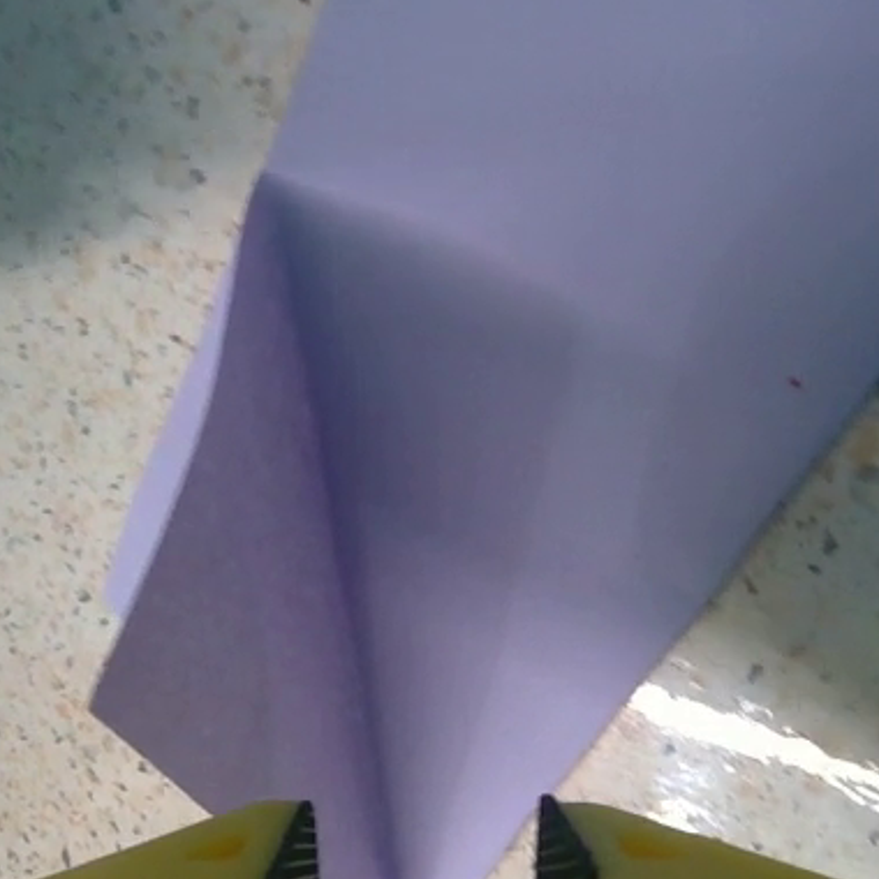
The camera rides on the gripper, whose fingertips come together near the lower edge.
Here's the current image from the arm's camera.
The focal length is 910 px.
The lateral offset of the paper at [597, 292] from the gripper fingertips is 2.2 centimeters right.
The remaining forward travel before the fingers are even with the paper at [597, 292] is 5.0 centimeters.
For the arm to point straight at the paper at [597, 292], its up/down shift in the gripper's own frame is 4.5 centimeters up.
